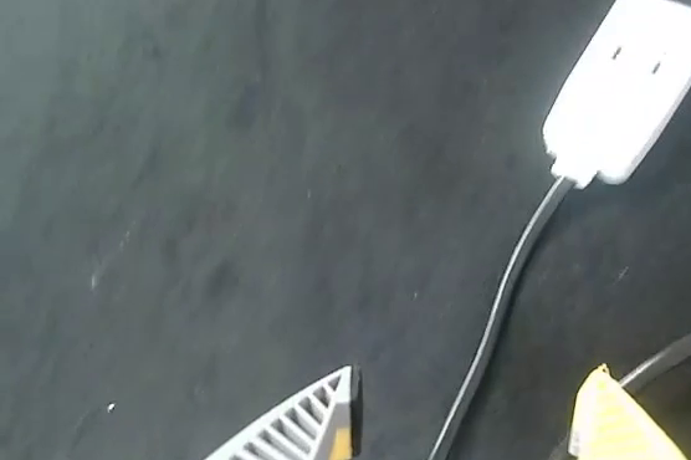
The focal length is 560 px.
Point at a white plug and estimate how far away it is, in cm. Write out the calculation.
Position in the image: (630, 78)
Edges: (579, 60), (670, 117)
Apparent size = √((670 − 579)² + (117 − 60)²) = 107 px
True size ≈ 3.1 cm
Distance = focal length × true size ÷ apparent size = 560 × 3.1 ÷ 107 = 16.2 cm
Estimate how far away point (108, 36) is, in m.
0.257
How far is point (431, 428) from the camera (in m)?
0.176
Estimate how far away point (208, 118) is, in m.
0.230
